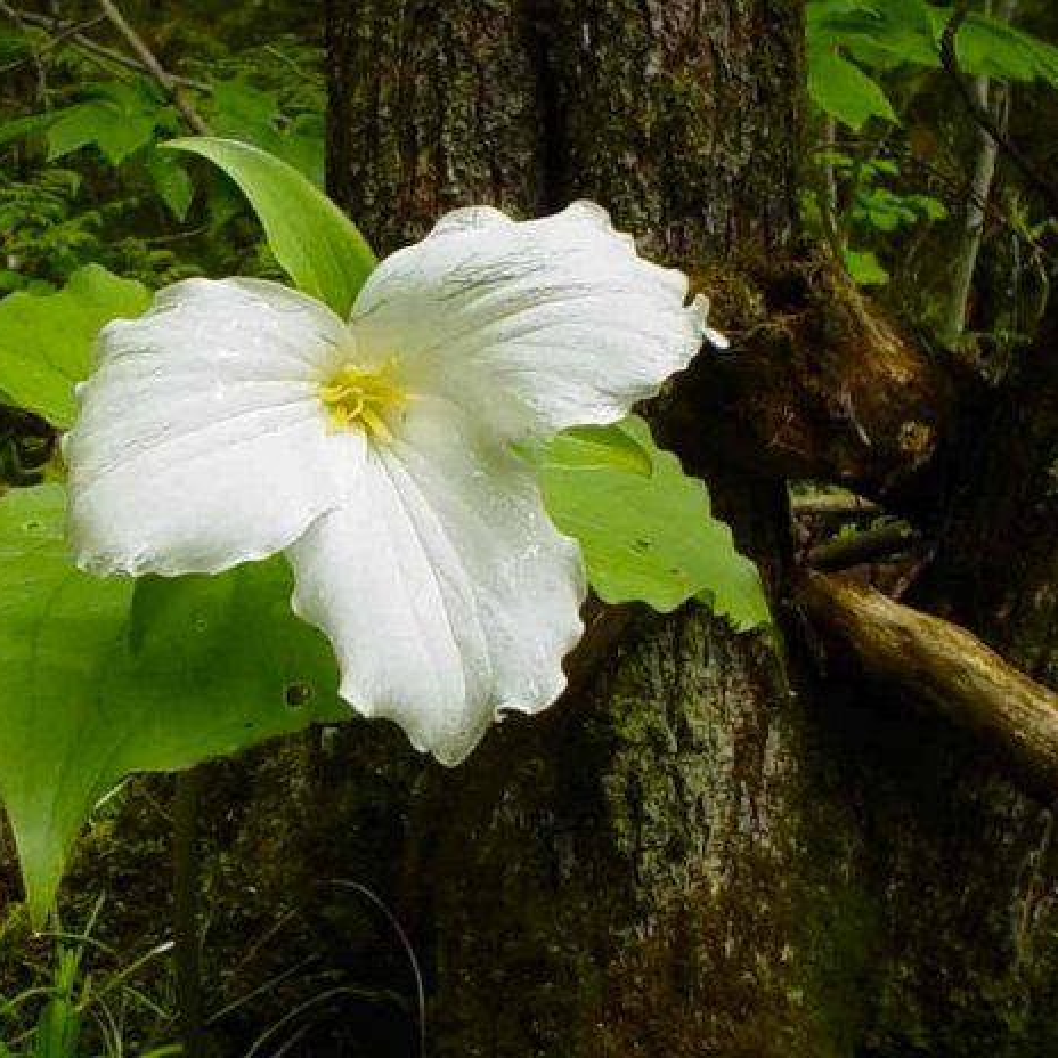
<question>What would you say the width of the white trillium flower is? Give it in centimeters.</question>
<answer>roughly 9.6 centimetres</answer>
<question>Guess how far the white trillium flower is from the lens. Give it in centimeters.</question>
<answer>I'd say 37.2 centimetres.</answer>
<question>Would you mind estimating how wide the white petal at 443,587 is? Give it in centimeters.</question>
<answer>Around 4.2 centimetres across.</answer>
<question>camera to the white petal at 443,587 distance pls
Give it in centimeters.</question>
<answer>About 35.9 centimetres.</answer>
<question>Report the point-to-point distance between the white trillium flower at 384,450 and the white petal at 443,587. Give it in centimeters.</question>
<answer>Somewhere around 2.5 centimetres.</answer>
